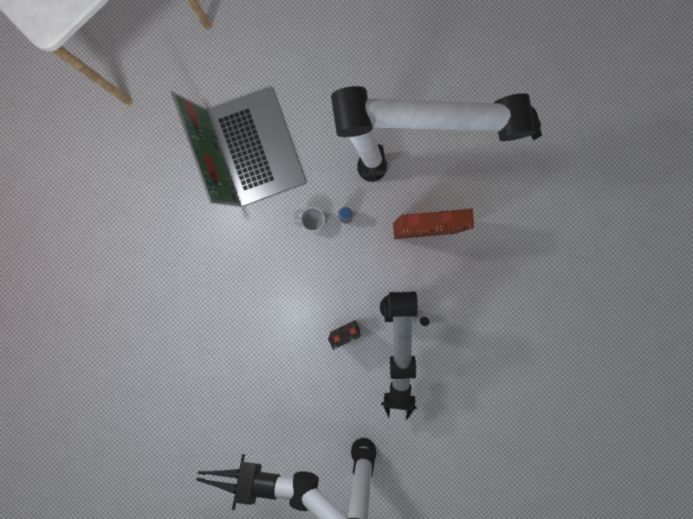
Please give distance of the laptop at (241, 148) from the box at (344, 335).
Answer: 0.73 m.
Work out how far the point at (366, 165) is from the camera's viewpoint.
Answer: 1.52 m.
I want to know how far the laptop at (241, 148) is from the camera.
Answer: 1.68 m.
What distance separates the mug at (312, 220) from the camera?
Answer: 1.68 m.
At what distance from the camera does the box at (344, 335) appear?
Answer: 1.50 m.
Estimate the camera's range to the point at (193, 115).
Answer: 1.55 m.
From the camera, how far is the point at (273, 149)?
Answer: 1.68 m.
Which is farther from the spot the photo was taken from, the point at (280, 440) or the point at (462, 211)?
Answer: The point at (280, 440).
